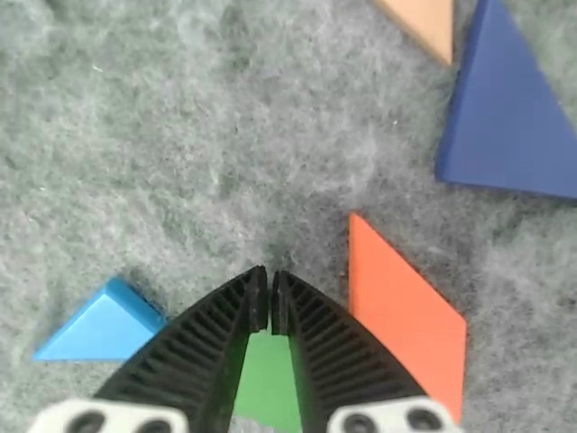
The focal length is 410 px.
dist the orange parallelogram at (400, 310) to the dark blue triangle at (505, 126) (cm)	6
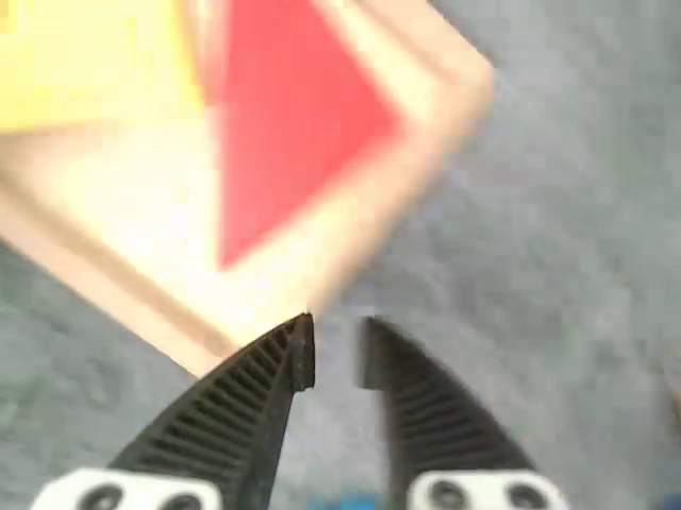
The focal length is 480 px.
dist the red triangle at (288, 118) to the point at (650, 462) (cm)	17
